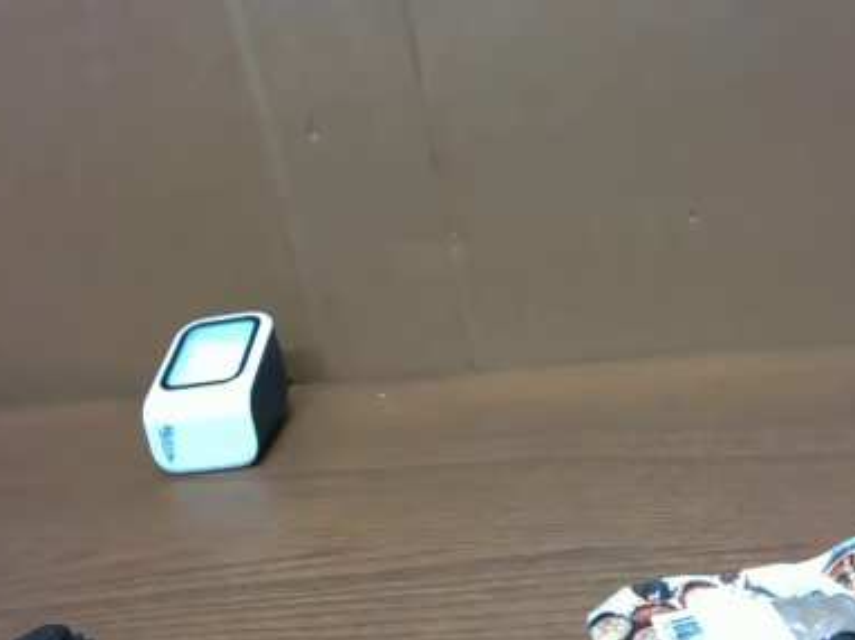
Q: Can I get the width of the scanner @ x=218, y=392 (cm)?
A: 11.6 centimeters
Q: What depth does the camera see the scanner @ x=218, y=392 at (cm)?
A: 55.6 centimeters
